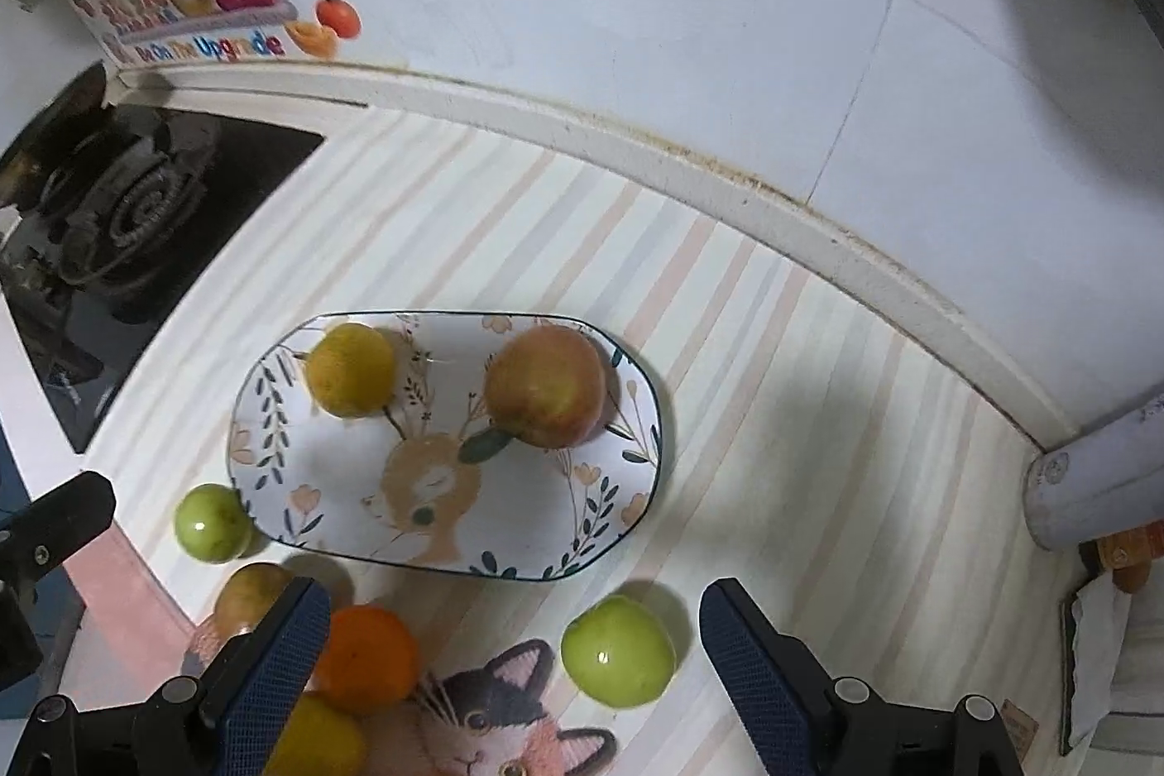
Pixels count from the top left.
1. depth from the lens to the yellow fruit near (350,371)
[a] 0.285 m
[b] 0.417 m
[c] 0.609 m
a
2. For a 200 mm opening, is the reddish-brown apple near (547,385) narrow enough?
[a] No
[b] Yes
b
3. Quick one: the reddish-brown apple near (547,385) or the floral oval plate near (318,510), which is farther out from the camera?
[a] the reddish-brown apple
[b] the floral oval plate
b
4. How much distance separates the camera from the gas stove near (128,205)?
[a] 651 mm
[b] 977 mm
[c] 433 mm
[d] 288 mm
c
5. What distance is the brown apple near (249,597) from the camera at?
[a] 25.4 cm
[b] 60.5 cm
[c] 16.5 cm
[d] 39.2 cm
a
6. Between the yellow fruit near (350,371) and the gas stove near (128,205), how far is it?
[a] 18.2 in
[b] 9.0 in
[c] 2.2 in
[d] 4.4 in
a
